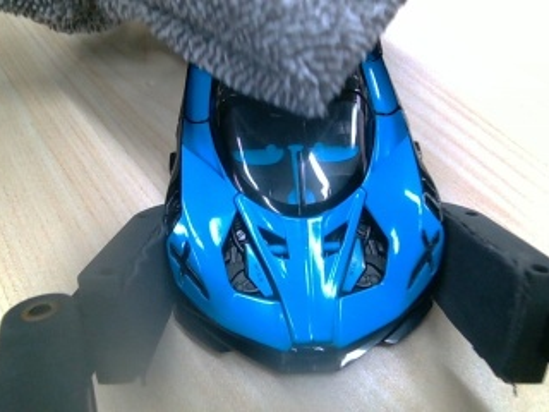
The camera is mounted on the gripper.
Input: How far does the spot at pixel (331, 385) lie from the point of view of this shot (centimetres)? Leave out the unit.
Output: 9.2
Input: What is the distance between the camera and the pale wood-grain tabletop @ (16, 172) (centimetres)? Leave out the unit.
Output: 12.4
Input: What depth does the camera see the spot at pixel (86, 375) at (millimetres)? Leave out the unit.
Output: 48
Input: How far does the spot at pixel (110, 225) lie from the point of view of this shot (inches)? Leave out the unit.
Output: 4.5
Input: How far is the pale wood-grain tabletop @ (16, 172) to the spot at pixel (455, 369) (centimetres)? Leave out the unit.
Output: 14.7
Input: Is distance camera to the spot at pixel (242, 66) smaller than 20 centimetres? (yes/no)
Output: yes
